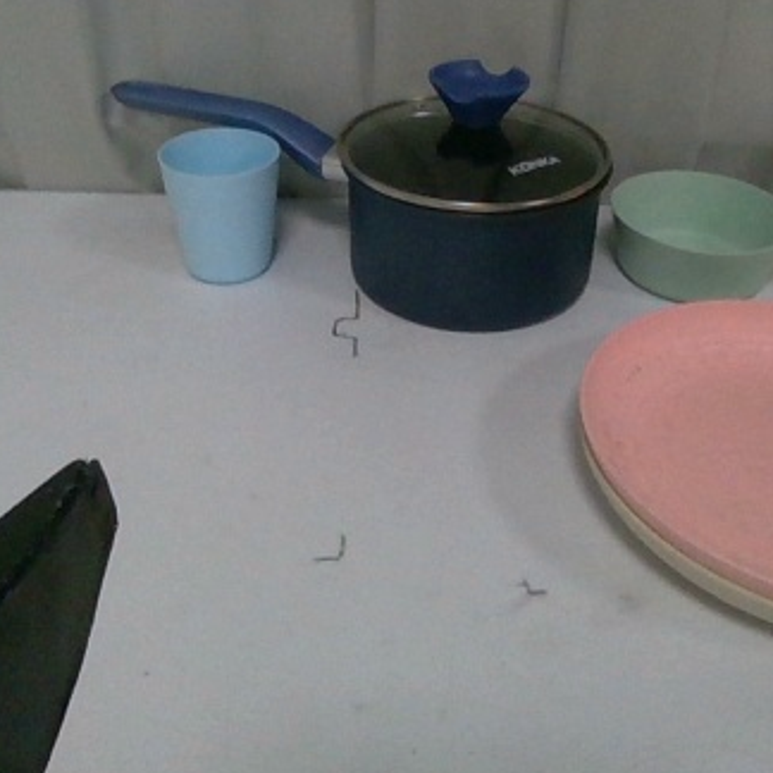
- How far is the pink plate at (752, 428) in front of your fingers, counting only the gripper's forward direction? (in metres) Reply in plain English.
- Around 0.305 m to go.
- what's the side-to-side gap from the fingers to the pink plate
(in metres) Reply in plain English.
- About 0.177 m to the right, I think.
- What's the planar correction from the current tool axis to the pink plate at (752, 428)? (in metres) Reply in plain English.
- You'd move 0.177 m to the right and 0.246 m down.
